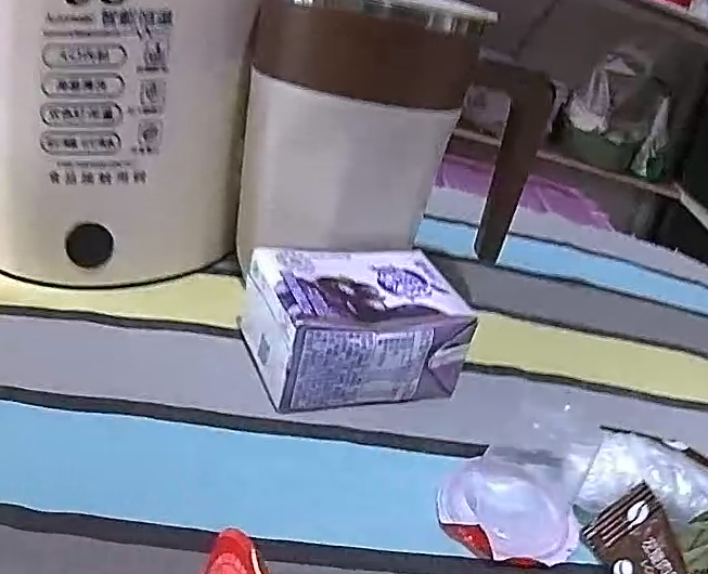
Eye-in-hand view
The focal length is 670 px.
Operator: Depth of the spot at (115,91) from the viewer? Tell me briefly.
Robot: Its depth is about 23.7 cm.
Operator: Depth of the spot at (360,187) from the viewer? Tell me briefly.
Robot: Its depth is about 25.1 cm.
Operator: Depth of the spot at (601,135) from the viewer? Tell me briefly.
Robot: Its depth is about 116.0 cm.
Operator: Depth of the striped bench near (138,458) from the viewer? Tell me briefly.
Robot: Its depth is about 19.1 cm.
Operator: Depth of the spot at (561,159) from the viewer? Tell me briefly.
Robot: Its depth is about 118.1 cm.
